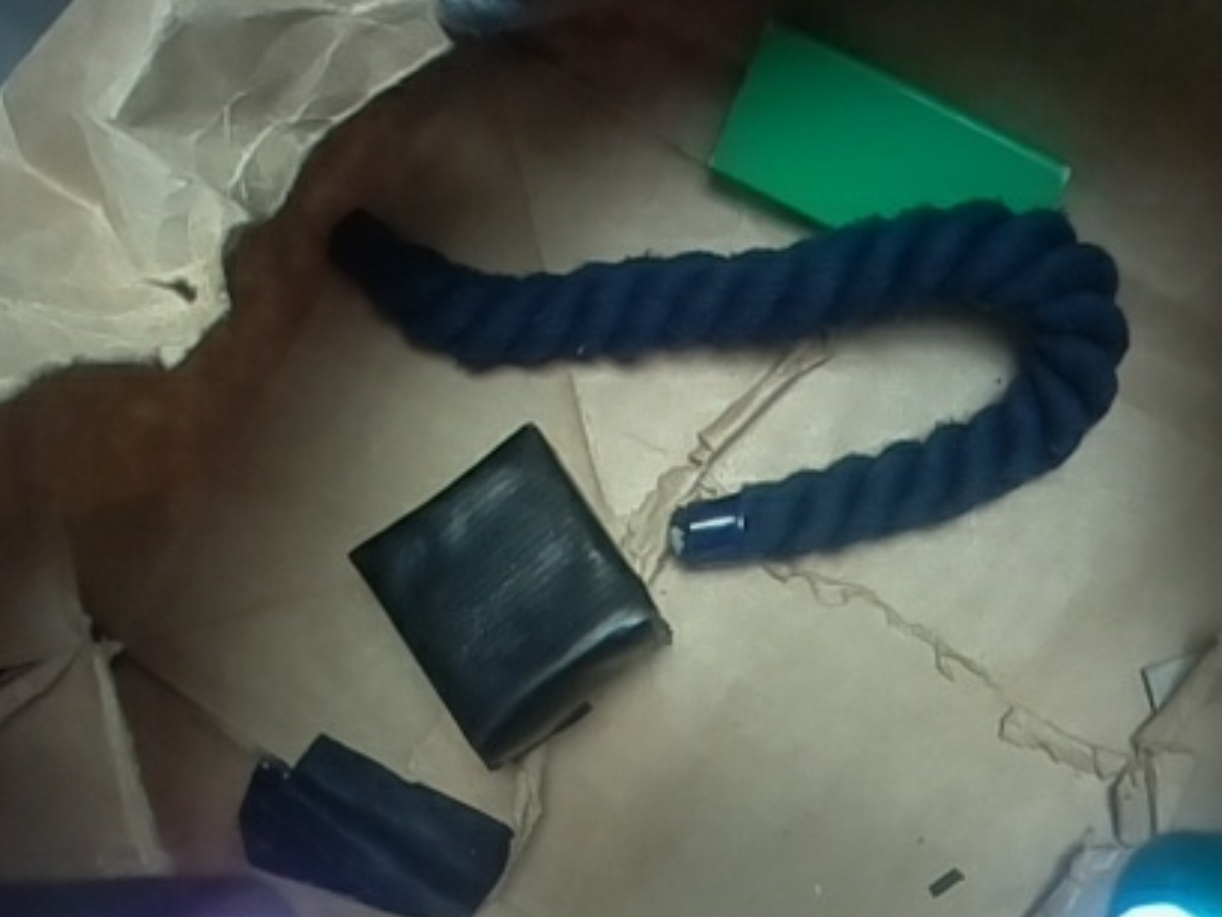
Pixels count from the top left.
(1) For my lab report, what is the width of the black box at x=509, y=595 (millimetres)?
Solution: Something like 40 mm.
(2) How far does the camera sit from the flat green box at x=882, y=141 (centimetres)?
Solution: Depth: 17.3 cm.
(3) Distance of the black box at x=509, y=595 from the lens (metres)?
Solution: Its depth is about 0.173 m.
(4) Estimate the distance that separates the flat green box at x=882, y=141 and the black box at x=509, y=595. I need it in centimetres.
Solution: It comes to 10.5 cm.
